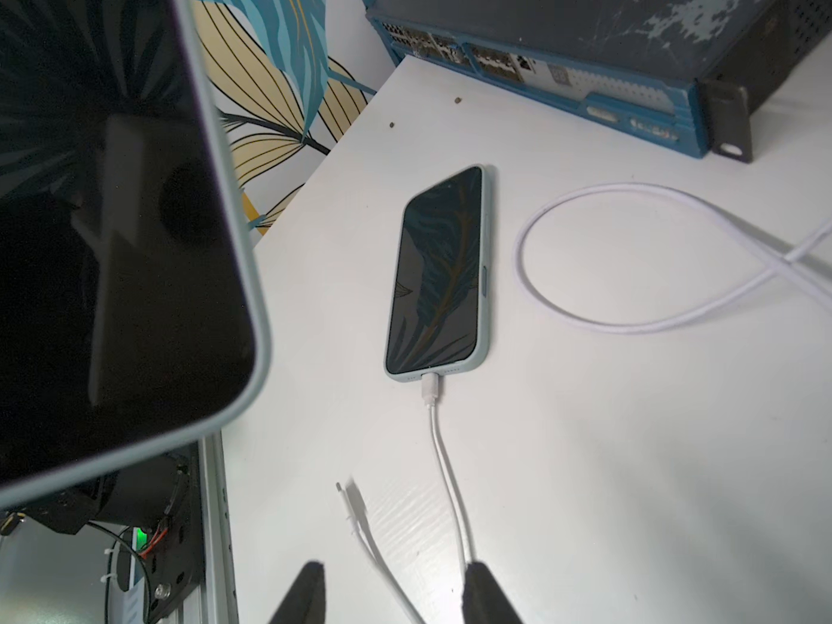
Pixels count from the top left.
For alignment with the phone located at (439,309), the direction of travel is right.
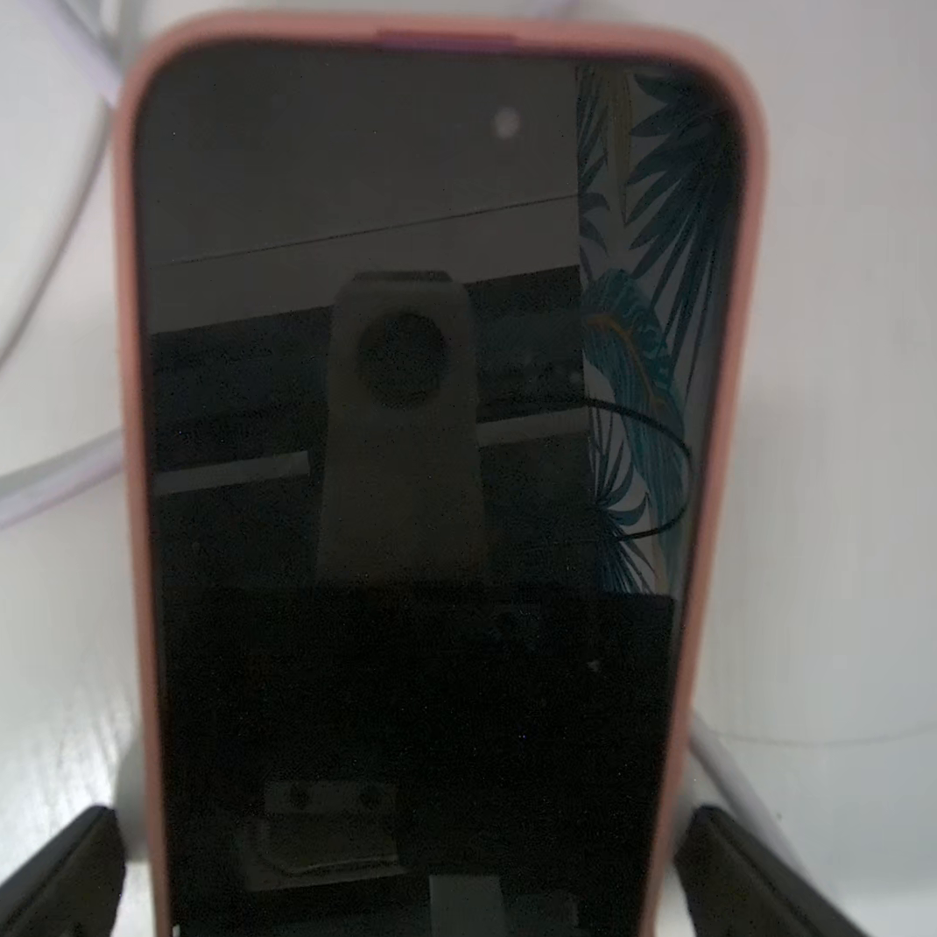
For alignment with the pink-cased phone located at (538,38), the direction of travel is right.
